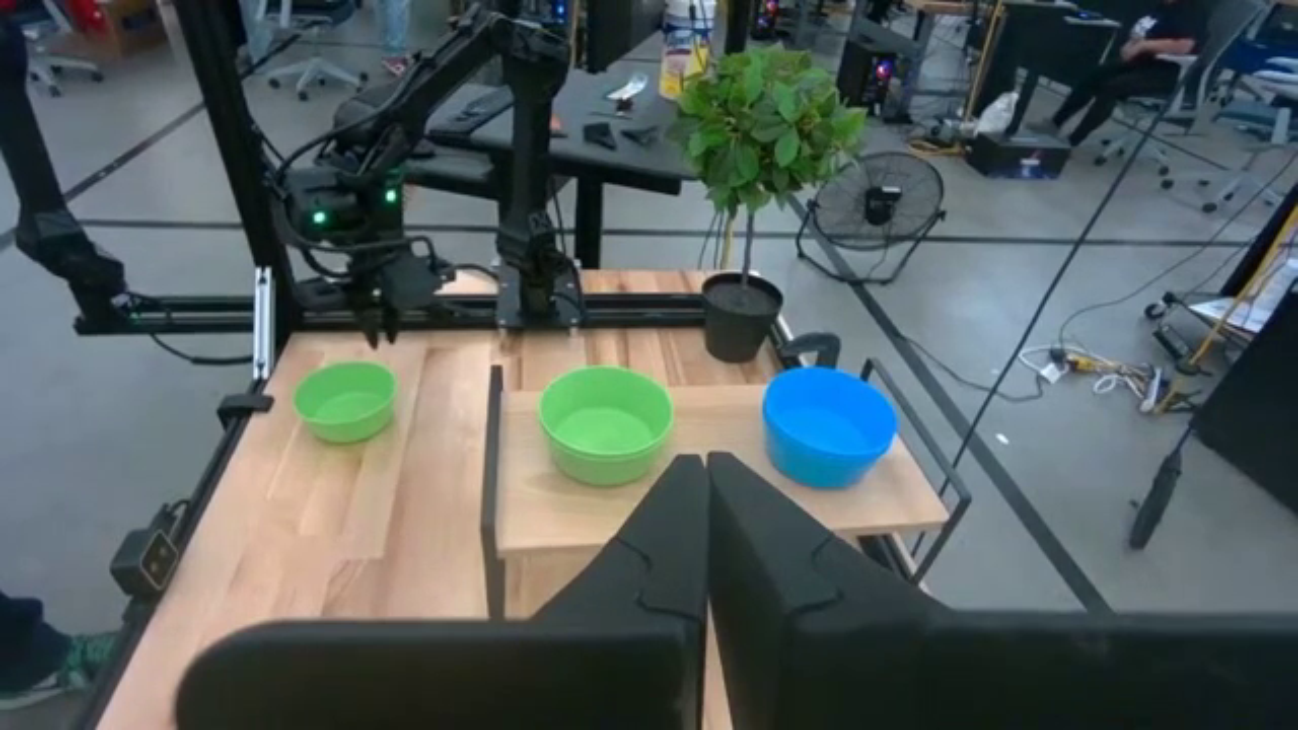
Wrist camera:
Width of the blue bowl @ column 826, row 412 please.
4.5 inches
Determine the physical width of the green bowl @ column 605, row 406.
4.5 inches
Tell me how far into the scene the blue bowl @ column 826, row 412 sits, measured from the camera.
24.8 inches
